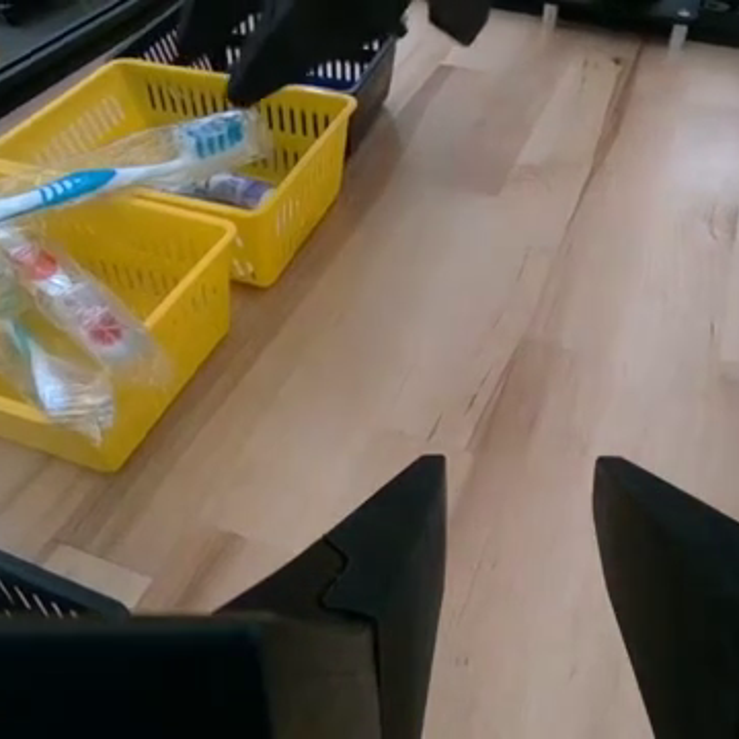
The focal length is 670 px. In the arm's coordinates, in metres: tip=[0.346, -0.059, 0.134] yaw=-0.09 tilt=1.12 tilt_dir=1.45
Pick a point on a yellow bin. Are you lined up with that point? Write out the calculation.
Yellow bin: at (136, 95)
Spot straight below the gripper: below the image
Gap right in the image ~ -0.201 m
Gap up in the image ~ 0.329 m
Image right, in the arm's axes = (cos(yaw), sin(yaw)) = (cos(-0.09), sin(-0.09)) = (0.996, -0.090)
Image up, in the arm's axes = (-sin(yaw), cos(yaw)) = (0.090, 0.996)
Move = gap right * image right + gap up * image up = -0.201 * (0.996, -0.090) + 0.329 * (0.090, 0.996) = (-0.171, 0.346) m
Target = tip + move = (0.346, -0.059) + (-0.171, 0.346) = (0.175, 0.287) m
Distance to move = sqrt((-0.171)**2 + 0.346**2) = 0.386 m
Lined up (within 0.02 m)? 0.386 >= 0.02, so no
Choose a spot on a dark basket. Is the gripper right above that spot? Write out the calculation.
Dark basket: at (372, 72)
Spot straight below the gripper: below the image
Gap right in the image ~ -0.062 m
Gap up in the image ~ 0.345 m
Image right, in the arm's axes = (cos(yaw), sin(yaw)) = (cos(-0.09), sin(-0.09)) = (0.996, -0.090)
Image up, in the arm's axes = (-sin(yaw), cos(yaw)) = (0.090, 0.996)
Move = gap right * image right + gap up * image up = -0.062 * (0.996, -0.090) + 0.345 * (0.090, 0.996) = (-0.031, 0.349) m
Target = tip + move = (0.346, -0.059) + (-0.031, 0.349) = (0.315, 0.290) m
Distance to move = sqrt((-0.031)**2 + 0.349**2) = 0.350 m
Lined up (within 0.02 m)? 0.350 >= 0.02, so no
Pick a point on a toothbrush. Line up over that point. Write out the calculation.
Toothbrush: at (208, 136)
Spot straight below the gripper: below the image
Gap right in the image ~ -0.134 m
Gap up in the image ~ 0.251 m
Image right, in the arm's axes = (cos(yaw), sin(yaw)) = (cos(-0.09), sin(-0.09)) = (0.996, -0.090)
Image up, in the arm's axes = (-sin(yaw), cos(yaw)) = (0.090, 0.996)
Move = gap right * image right + gap up * image up = -0.134 * (0.996, -0.090) + 0.251 * (0.090, 0.996) = (-0.111, 0.262) m
Target = tip + move = (0.346, -0.059) + (-0.111, 0.262) = (0.235, 0.203) m
Distance to move = sqrt((-0.111)**2 + 0.262**2) = 0.285 m
Lined up before moving (within 0.02 m)? 0.285 >= 0.02, so no
